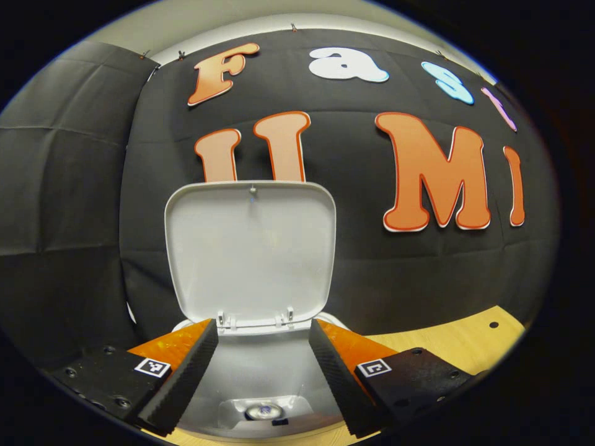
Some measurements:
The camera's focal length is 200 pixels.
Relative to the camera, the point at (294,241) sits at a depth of 24.7 cm.
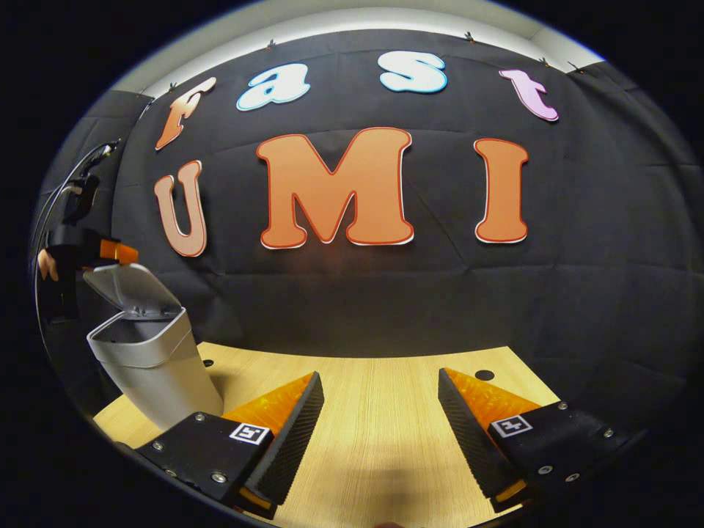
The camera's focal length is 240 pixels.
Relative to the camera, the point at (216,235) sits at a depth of 55.4 cm.
